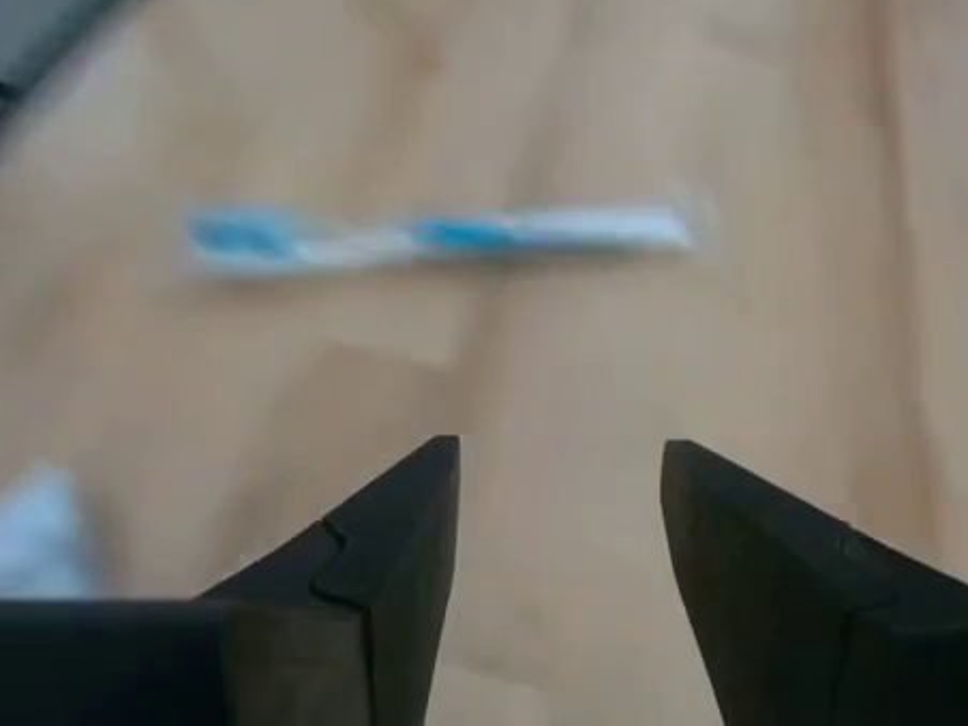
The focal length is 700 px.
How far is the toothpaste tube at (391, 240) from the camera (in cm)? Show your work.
True size ≈ 16.1 cm
Opposite edges: (191, 243), (692, 238)
Size in the image = √((692 − 191)² + (243 − 238)²) = 501 px
Depth = focal length × true size / size in the image = 700 × 16.1 / 501 = 22.5 cm
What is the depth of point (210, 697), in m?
0.036
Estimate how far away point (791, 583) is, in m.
0.068
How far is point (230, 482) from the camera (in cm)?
18.9
